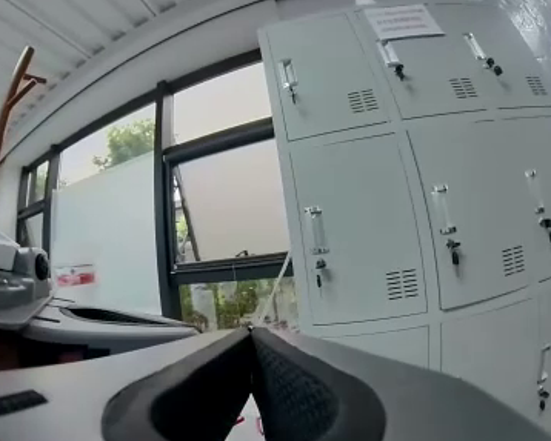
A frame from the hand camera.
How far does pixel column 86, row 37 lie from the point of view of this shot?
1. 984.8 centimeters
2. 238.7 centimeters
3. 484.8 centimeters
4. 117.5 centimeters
4
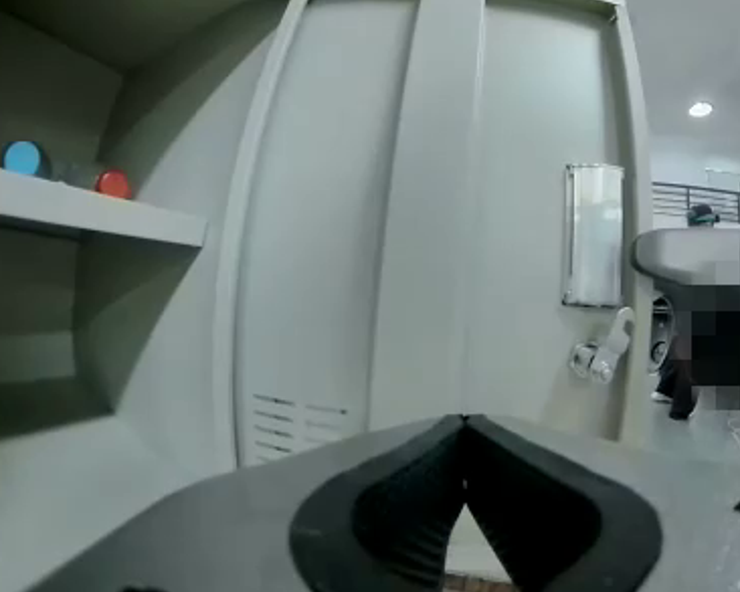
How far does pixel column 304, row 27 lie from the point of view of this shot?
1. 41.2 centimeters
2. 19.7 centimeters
2
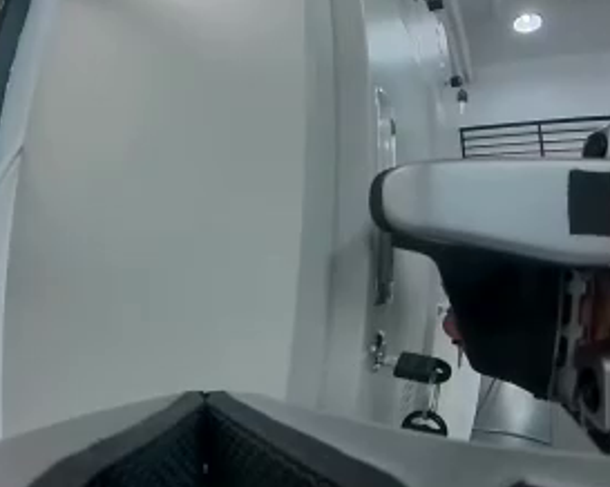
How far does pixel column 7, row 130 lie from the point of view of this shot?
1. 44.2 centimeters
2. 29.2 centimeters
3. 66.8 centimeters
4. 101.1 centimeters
1
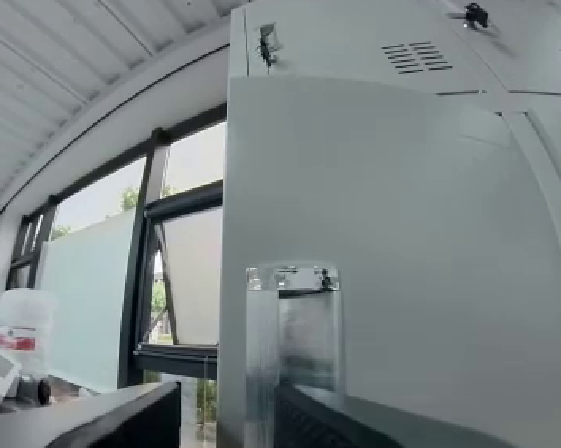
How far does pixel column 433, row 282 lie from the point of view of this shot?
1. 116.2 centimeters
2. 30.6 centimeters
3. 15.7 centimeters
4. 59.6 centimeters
3
